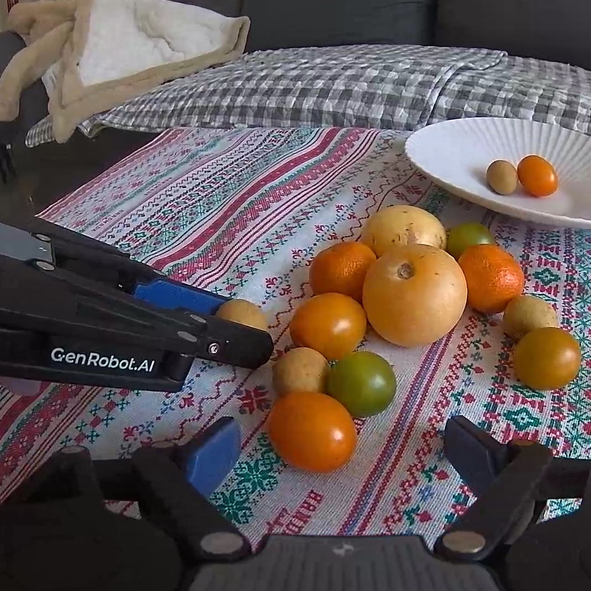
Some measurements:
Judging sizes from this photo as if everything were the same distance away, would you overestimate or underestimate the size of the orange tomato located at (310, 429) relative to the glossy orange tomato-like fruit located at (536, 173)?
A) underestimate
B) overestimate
B

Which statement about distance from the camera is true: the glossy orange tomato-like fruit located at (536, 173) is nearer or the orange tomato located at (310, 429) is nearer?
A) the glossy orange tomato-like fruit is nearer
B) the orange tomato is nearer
B

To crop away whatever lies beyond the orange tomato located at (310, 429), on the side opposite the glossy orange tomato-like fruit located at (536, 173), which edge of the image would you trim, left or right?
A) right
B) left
B

